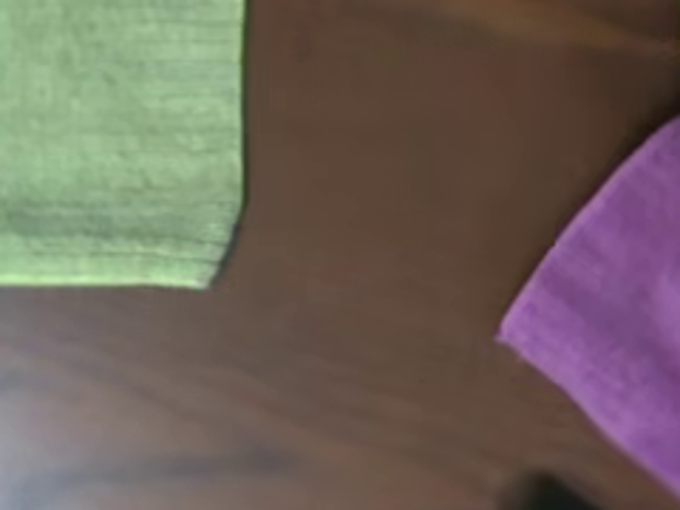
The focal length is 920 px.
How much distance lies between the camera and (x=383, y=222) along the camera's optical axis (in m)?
0.365

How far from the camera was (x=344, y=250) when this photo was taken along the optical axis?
0.364 metres

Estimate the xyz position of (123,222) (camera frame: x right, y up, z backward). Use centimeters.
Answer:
(-8.7, 1.3, -35.8)

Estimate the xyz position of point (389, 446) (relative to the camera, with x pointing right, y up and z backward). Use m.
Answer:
(0.017, -0.073, -0.365)

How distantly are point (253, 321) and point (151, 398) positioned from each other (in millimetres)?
50

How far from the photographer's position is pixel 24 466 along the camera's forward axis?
35.5cm

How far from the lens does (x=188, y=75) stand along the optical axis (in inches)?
14.15

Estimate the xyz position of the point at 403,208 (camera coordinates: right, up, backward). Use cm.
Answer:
(2.3, 1.9, -36.6)

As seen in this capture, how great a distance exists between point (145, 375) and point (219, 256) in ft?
0.181

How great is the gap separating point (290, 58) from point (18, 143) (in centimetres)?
11.4

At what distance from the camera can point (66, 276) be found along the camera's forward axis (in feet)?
1.167

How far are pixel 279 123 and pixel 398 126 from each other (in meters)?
0.046

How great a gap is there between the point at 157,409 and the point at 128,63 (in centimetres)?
13.8

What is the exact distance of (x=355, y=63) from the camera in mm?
365

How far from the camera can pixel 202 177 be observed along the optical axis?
0.360 metres

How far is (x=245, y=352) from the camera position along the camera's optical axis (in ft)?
1.185

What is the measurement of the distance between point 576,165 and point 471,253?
5.2 centimetres

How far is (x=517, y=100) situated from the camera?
369 mm
